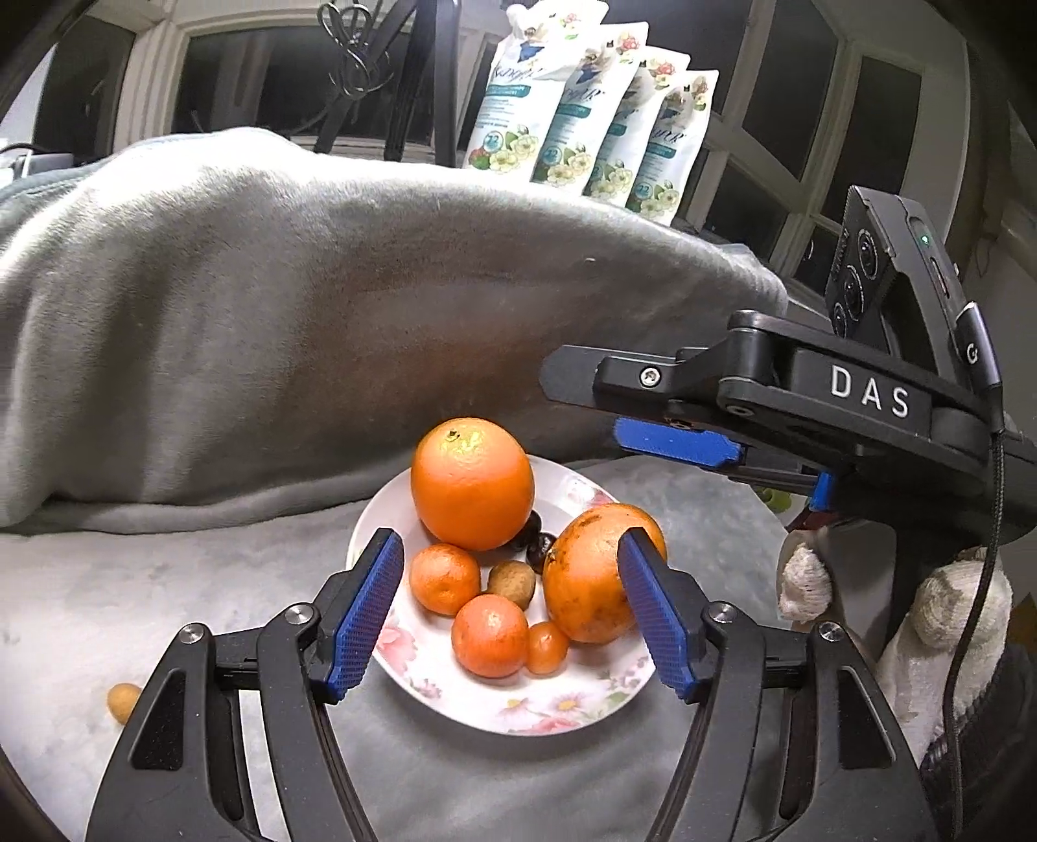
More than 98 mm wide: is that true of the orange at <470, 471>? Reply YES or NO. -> NO
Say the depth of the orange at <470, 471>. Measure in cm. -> roughly 17.9 cm
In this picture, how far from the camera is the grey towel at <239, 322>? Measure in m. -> roughly 0.140 m
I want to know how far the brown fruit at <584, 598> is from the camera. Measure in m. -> roughly 0.163 m
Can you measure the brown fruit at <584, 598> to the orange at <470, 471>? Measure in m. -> roughly 0.077 m
